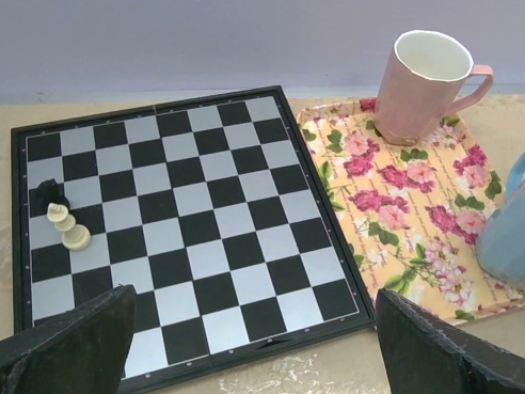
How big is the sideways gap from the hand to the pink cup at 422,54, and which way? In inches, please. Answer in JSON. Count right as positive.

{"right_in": 6.7}

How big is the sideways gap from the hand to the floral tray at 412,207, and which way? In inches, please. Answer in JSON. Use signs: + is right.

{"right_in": 6.4}

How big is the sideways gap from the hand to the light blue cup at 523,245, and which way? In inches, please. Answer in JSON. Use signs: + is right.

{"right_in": 9.1}

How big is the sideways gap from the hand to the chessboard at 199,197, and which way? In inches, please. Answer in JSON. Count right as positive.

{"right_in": -2.9}

